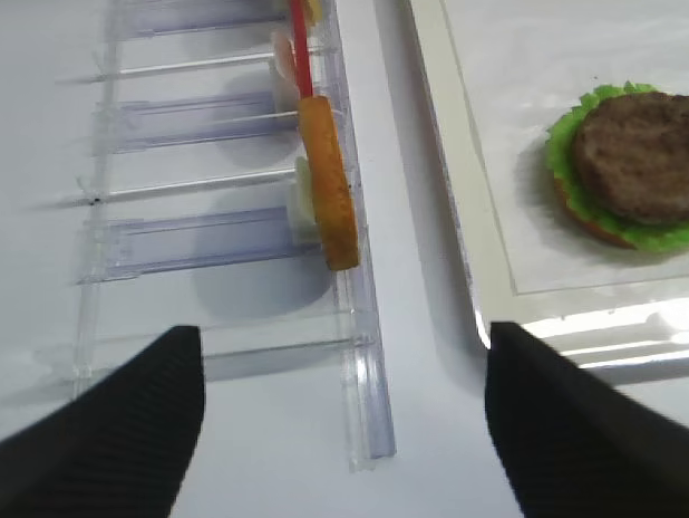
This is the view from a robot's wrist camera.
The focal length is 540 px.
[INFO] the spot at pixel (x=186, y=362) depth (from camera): 11 cm
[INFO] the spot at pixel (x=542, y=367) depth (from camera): 10 cm
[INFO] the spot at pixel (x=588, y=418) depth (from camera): 8 cm
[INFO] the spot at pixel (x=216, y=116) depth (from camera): 40 cm
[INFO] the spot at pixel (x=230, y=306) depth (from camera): 34 cm
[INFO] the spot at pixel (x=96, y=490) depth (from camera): 7 cm
